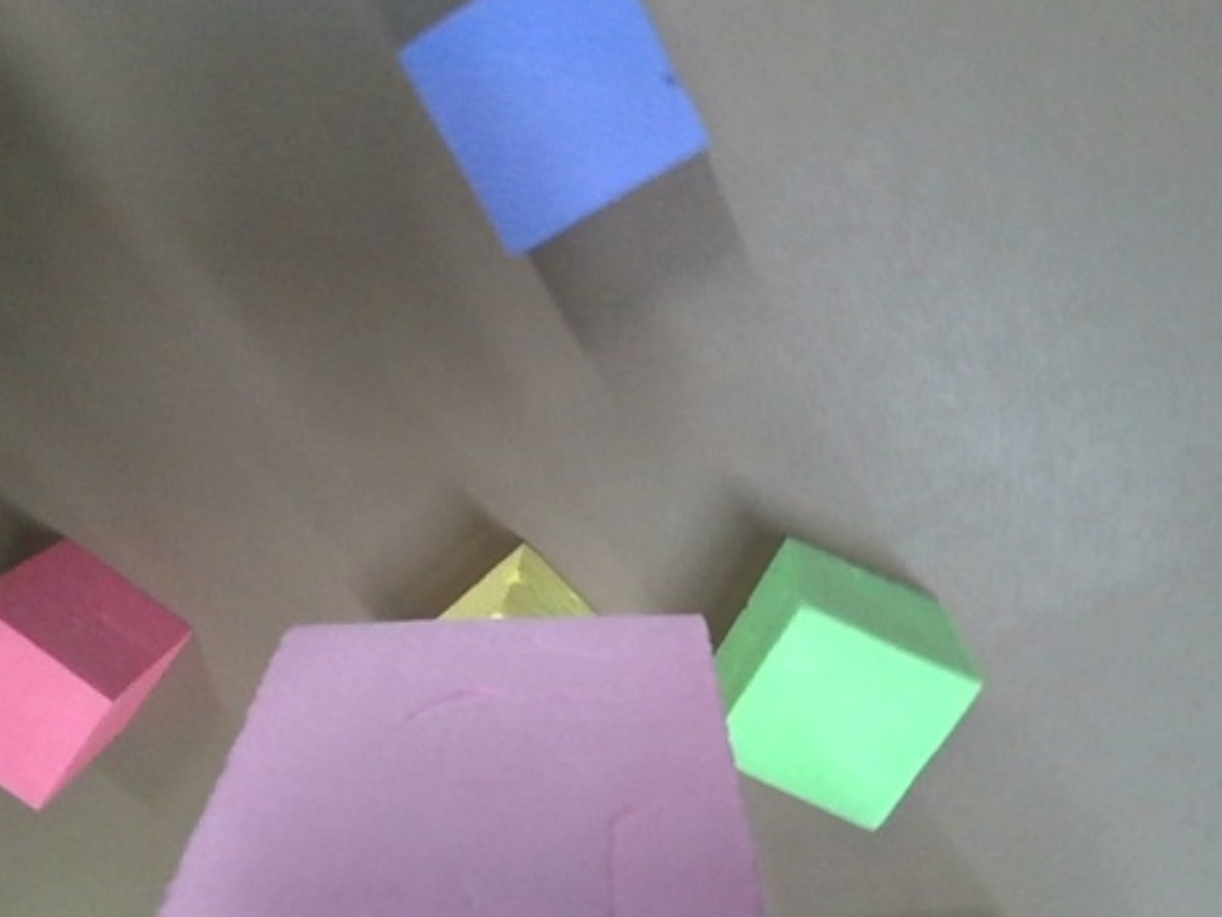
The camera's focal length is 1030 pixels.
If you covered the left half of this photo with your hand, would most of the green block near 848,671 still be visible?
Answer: Yes
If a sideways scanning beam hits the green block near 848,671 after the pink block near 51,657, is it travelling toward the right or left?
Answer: Right
